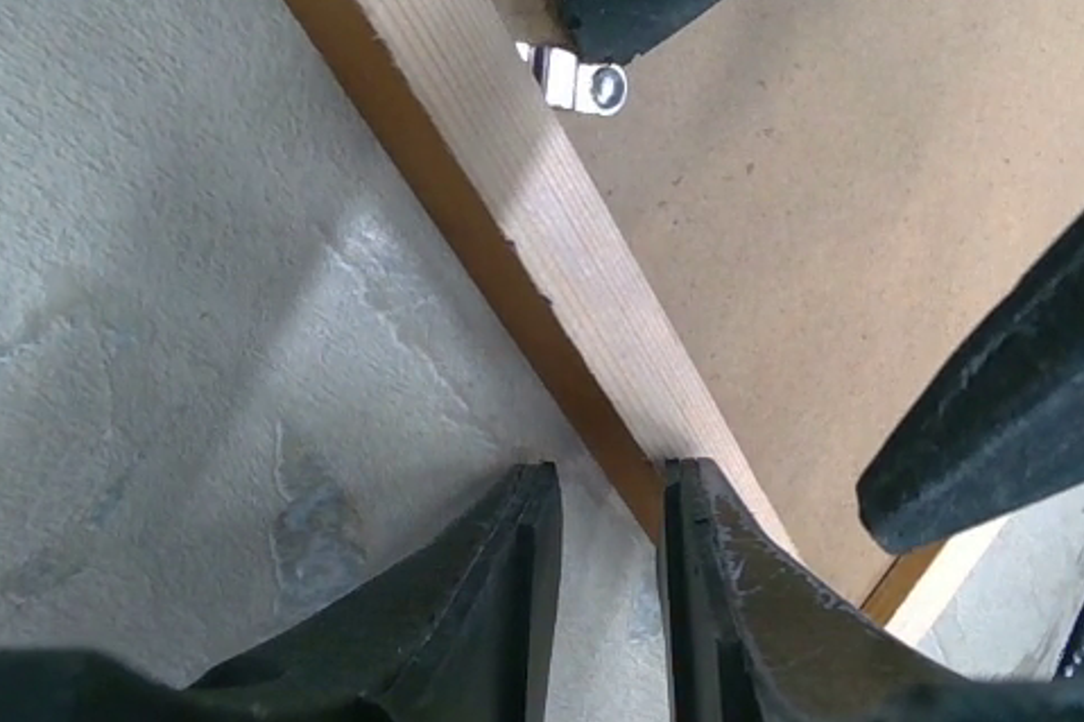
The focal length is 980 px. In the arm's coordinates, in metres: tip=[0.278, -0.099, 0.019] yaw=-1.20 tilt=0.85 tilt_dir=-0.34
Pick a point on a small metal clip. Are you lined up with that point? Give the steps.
Small metal clip: at (587, 89)
Where the gripper would land if lowered straight down: (591, 472)
Offset right in the picture ~ -0.003 m
Offset up in the picture ~ 0.059 m
Picture right, in the arm's axes = (cos(yaw), sin(yaw)) = (cos(-1.20), sin(-1.20)) = (0.362, -0.932)
Picture up, in the arm's axes = (-sin(yaw), cos(yaw)) = (0.932, 0.362)
Move = offset right * picture right + offset up * picture up = -0.003 * (0.362, -0.932) + 0.059 * (0.932, 0.362) = (0.054, 0.024) m
Goal = tip + move = (0.278, -0.099) + (0.054, 0.024) = (0.332, -0.075) m
Length of the move = sqrt(0.054**2 + 0.024**2) = 0.059 m
Lined up (within 0.02 m)? 0.059 >= 0.02, so no
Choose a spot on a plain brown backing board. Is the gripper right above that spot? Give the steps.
Plain brown backing board: at (879, 123)
Where the gripper would land if lowered straight down: (591, 472)
Offset right in the picture ~ 0.062 m
Offset up in the picture ~ 0.053 m
Picture right, in the arm's axes = (cos(yaw), sin(yaw)) = (cos(-1.20), sin(-1.20)) = (0.362, -0.932)
Picture up, in the arm's axes = (-sin(yaw), cos(yaw)) = (0.932, 0.362)
Move = offset right * picture right + offset up * picture up = 0.062 * (0.362, -0.932) + 0.053 * (0.932, 0.362) = (0.072, -0.039) m
Goal = tip + move = (0.278, -0.099) + (0.072, -0.039) = (0.350, -0.138) m
Length of the move = sqrt(0.072**2 + (-0.039)**2) = 0.082 m
Lined up (within 0.02 m)? 0.082 >= 0.02, so no
